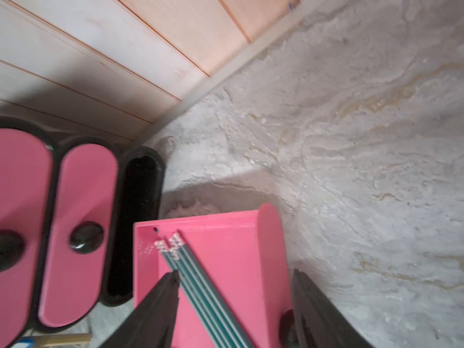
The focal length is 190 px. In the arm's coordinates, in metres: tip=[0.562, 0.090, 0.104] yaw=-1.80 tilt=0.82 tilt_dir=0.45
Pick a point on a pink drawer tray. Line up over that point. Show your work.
Pink drawer tray: at (235, 242)
Going straight down, the gripper lands at: (299, 246)
Error right in the picture ≈ -0.067 m
Error up in the picture ≈ -0.003 m
Picture right, in the arm's axes = (cos(yaw), sin(yaw)) = (cos(-1.80), sin(-1.80)) = (-0.227, -0.974)
Picture up, in the arm's axes = (-sin(yaw), cos(yaw)) = (0.974, -0.227)
Move = error right * picture right + error up * picture up = -0.067 * (-0.227, -0.974) + (-0.003) * (0.974, -0.227) = (0.012, 0.066) m
New position = tip + move = (0.562, 0.090) + (0.012, 0.066) = (0.574, 0.156) m
Length of the move = sqrt(0.012^2 + 0.066^2) = 0.067 m
Lined up before the move (within 0.02 m)? 0.067 >= 0.02, so no
